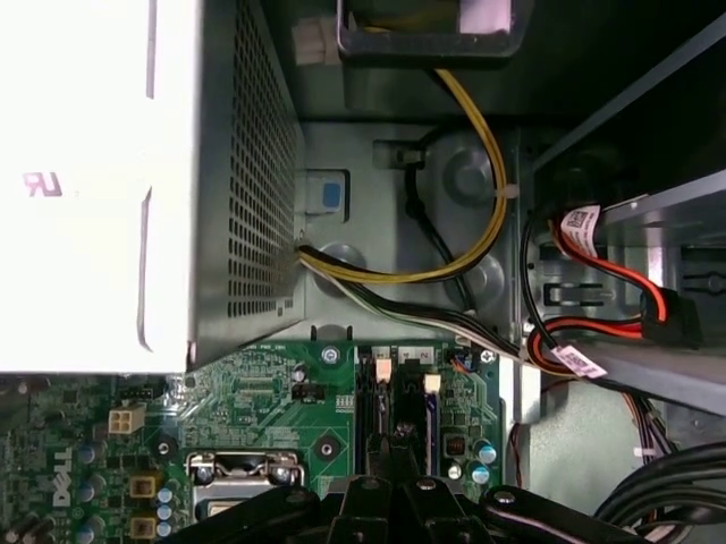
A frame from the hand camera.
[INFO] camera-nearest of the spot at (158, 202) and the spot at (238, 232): spot at (158, 202)
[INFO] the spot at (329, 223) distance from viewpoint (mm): 223
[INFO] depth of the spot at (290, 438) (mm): 208
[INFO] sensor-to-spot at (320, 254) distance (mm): 197
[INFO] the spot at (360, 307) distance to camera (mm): 220
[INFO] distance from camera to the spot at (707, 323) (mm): 218
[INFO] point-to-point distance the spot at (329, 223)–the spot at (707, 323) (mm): 193
